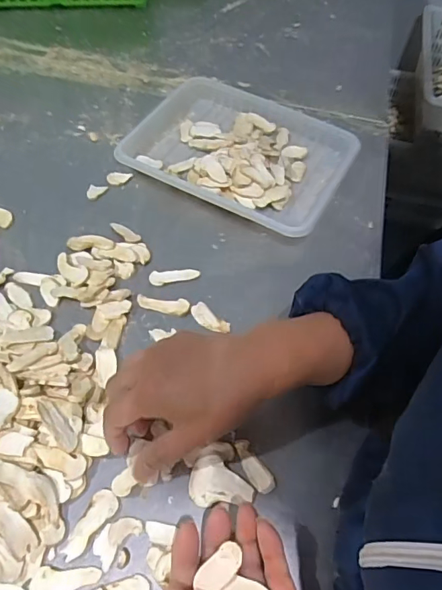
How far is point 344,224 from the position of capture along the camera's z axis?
1.852 feet

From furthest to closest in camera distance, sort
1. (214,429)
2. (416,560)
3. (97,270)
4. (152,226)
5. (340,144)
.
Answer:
(340,144) > (152,226) > (97,270) > (214,429) > (416,560)

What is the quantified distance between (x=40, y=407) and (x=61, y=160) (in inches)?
13.83

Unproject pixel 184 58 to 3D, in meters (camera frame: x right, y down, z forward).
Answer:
(-0.059, -0.381, 0.756)

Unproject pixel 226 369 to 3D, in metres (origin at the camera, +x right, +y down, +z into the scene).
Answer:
(0.004, 0.054, 0.344)

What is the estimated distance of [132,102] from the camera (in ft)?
2.263

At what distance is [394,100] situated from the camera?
1714 millimetres

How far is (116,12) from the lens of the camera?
82.7 centimetres

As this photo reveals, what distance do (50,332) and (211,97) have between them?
0.419 metres

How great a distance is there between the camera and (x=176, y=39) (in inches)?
31.16

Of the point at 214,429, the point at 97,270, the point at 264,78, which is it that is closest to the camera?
the point at 214,429

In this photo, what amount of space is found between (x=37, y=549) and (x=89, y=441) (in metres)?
0.084

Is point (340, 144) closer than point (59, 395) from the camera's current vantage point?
No

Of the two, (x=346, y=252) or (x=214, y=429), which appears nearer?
(x=214, y=429)

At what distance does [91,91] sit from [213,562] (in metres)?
0.639

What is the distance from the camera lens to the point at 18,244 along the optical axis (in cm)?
52.5

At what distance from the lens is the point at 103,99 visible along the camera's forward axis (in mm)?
681

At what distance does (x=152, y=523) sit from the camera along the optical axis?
0.373 meters

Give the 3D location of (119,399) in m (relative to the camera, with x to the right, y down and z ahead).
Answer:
(-0.080, 0.082, 0.368)

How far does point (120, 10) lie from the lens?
0.834 meters

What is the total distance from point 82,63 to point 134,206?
32.7 cm

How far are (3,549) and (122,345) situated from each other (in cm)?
19.1

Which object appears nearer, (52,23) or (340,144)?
(340,144)
